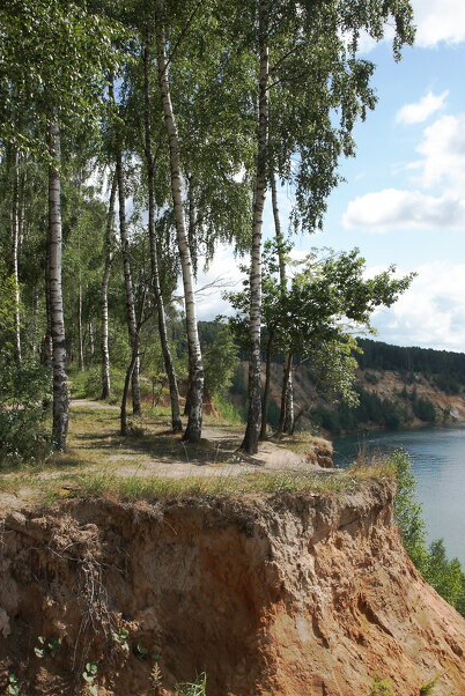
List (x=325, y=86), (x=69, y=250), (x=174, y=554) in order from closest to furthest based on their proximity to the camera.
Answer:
(x=174, y=554) → (x=325, y=86) → (x=69, y=250)

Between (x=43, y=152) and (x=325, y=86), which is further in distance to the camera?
(x=325, y=86)

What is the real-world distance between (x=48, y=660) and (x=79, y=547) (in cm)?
140

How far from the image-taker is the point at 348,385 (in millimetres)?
18523

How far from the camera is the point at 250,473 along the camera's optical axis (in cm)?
1023

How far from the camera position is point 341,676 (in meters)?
8.05

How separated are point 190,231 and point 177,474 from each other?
12255 millimetres

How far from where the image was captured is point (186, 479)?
351 inches

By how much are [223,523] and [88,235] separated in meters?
22.5

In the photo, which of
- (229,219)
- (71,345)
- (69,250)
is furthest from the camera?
(71,345)

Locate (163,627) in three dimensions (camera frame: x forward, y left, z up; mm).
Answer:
(7584, 966, -3924)

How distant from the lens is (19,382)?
35.7 feet

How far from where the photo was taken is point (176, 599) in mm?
7808

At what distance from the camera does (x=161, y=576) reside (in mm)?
7821

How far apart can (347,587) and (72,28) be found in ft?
30.9

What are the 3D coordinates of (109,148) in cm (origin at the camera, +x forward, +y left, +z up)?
(1670, 355, 573)

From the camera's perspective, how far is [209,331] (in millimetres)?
50385

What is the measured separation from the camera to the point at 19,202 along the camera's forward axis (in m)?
21.6

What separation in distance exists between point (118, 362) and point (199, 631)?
2648cm

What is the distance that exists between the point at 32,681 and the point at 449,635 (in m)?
8.58

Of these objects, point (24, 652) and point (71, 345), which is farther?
point (71, 345)

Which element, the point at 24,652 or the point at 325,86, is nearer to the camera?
the point at 24,652

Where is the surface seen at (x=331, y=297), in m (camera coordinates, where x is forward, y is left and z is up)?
(16.30, -2.87, 1.43)
